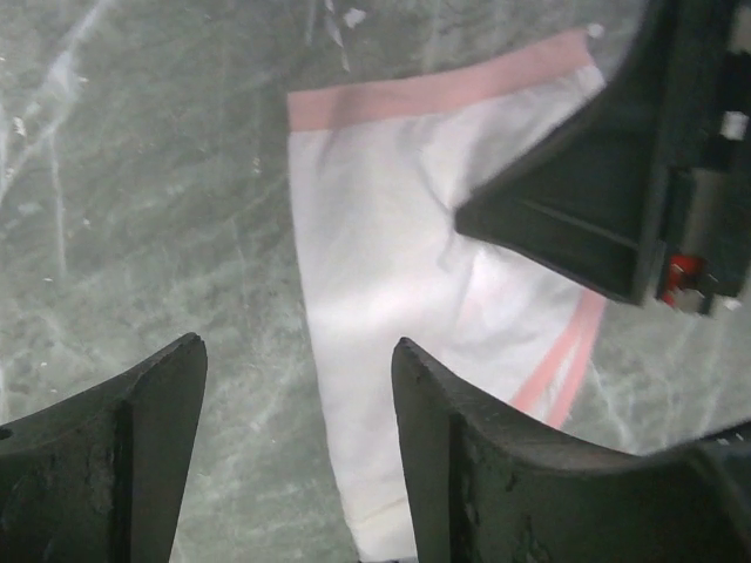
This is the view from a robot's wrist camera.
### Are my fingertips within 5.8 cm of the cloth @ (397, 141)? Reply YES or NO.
NO

